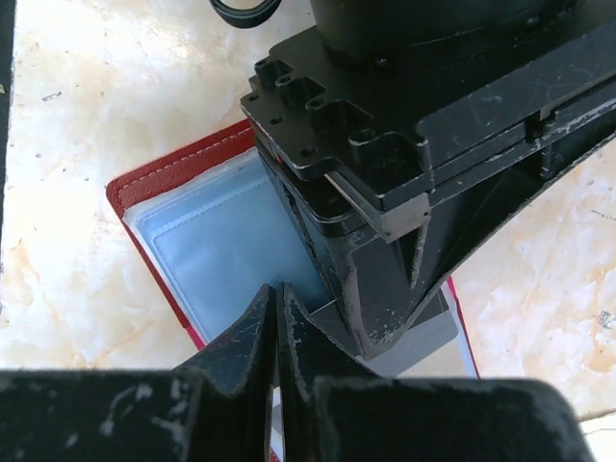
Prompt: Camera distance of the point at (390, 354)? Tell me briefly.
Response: Roughly 6.2 inches.

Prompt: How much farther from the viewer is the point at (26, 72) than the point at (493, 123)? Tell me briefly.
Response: About 1.6 inches further away.

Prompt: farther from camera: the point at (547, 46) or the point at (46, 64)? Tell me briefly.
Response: The point at (46, 64) is the farther one.

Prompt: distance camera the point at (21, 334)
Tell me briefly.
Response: About 5.5 inches.

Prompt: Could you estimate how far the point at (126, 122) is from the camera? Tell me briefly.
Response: That's 5.1 inches.

